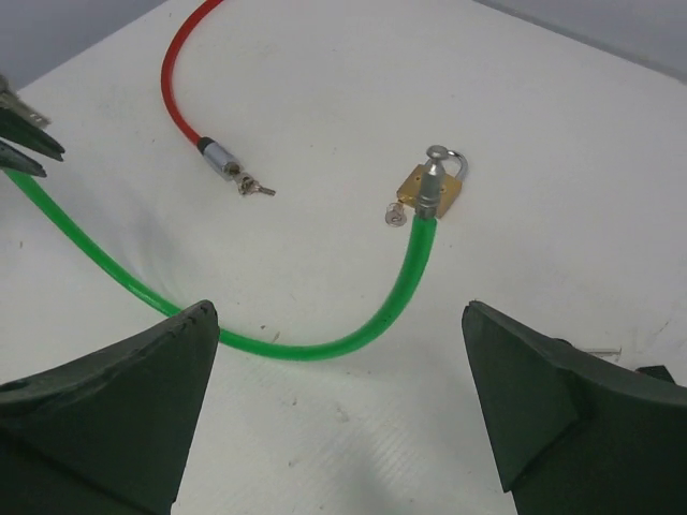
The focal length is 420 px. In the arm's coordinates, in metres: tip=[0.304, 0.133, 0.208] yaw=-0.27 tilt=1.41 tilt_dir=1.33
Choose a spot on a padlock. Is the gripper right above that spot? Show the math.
Padlock: pixel (452, 187)
Going straight down, the gripper lands at: (384, 411)
Gap right in the image ≈ 0.073 m
Gap up in the image ≈ 0.191 m
Image right, in the arm's axes = (cos(yaw), sin(yaw)) = (cos(-0.27), sin(-0.27)) = (0.964, -0.267)
Image up, in the arm's axes = (-sin(yaw), cos(yaw)) = (0.267, 0.964)
Move = gap right × image right + gap up × image up = 0.073 × (0.964, -0.267) + 0.191 × (0.267, 0.964) = (0.121, 0.165) m
New position = tip + move = (0.304, 0.133) + (0.121, 0.165) = (0.425, 0.298) m
Length of the move = √(0.121² + 0.165²) = 0.205 m
Lined up (within 0.02 m)? 0.205 ≥ 0.02, so no
